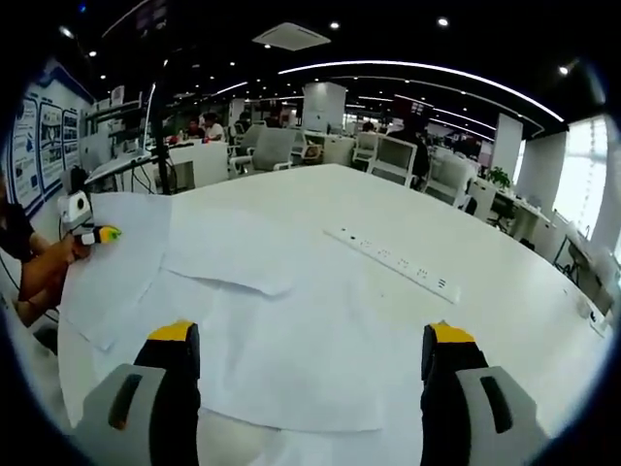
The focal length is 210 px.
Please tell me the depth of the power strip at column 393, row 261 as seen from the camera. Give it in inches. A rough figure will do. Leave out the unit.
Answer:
14
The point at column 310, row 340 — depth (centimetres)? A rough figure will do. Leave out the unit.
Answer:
21
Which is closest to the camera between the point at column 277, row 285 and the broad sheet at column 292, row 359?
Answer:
broad sheet at column 292, row 359
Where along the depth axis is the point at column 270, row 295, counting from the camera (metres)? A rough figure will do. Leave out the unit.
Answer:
0.26
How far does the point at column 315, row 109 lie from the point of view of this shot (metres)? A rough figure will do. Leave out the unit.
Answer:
5.25
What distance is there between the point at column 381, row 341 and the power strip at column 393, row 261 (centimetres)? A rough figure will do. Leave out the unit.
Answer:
18
